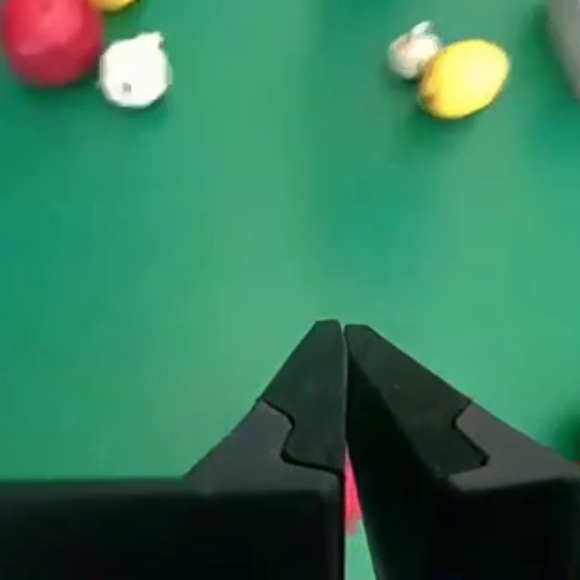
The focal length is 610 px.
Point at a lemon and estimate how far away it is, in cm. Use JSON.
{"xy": [466, 70], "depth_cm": 40.9}
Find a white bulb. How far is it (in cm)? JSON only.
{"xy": [134, 64], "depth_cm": 39.1}
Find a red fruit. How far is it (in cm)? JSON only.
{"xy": [49, 19], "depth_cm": 37.3}
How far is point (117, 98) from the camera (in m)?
0.400
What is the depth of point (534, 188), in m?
0.423
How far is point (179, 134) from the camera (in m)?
0.414
